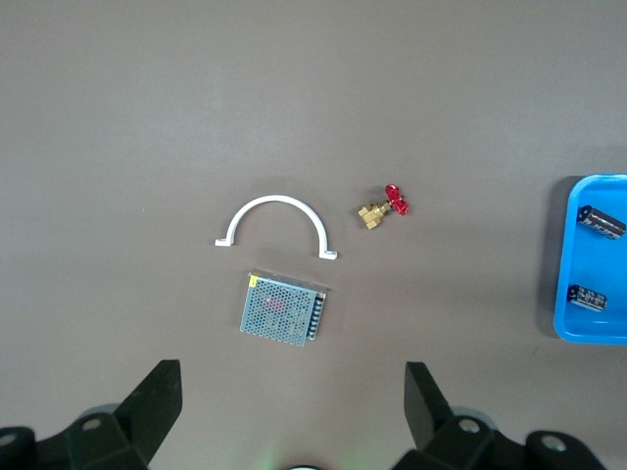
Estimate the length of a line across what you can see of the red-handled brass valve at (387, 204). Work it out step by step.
Real size ≈ 7.2 cm
Endpoints: (363, 220), (403, 195)
Apparent size = √((403 - 363)² + (220 - 195)²) = 47 px
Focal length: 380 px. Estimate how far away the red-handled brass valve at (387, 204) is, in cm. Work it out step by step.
Depth = focal length · real size / apparent size = 380 · 7.2 / 47 = 58.2 cm
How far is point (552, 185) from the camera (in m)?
0.586
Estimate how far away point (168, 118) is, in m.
0.614
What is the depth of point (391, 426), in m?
0.675
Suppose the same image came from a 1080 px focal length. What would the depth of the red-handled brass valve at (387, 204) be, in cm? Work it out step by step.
Depth = focal length · real size / apparent size = 1080 · 7.2 / 47 = 165.4 cm
